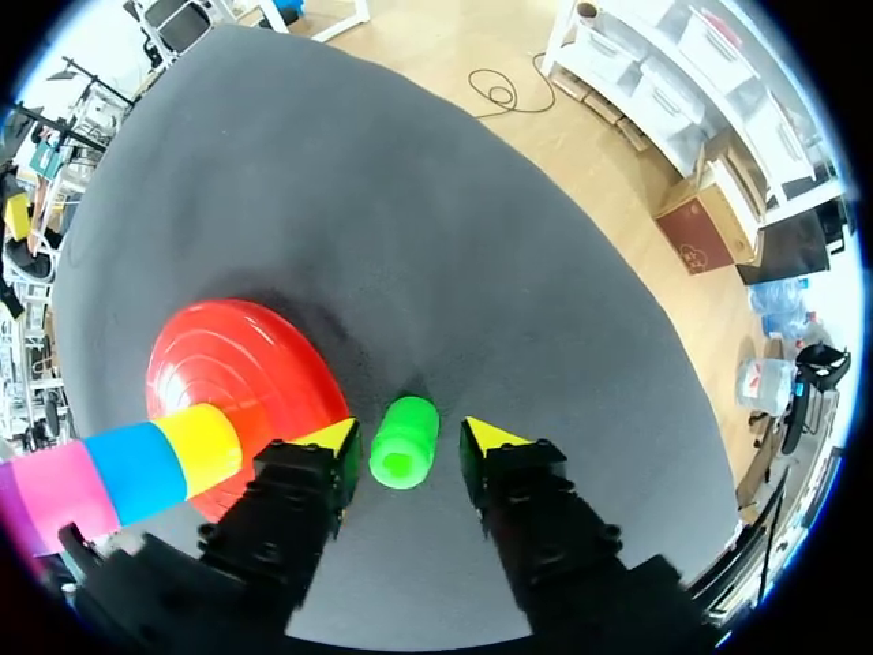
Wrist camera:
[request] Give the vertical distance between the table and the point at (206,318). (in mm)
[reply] 25
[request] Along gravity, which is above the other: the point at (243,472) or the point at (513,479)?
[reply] point at (513,479)
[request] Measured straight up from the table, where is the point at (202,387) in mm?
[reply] 24
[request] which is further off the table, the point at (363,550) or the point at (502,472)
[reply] point at (502,472)
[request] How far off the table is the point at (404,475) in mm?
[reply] 51
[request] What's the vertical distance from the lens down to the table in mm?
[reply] 143
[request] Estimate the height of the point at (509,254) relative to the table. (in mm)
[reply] 0
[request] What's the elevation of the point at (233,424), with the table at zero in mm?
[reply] 23
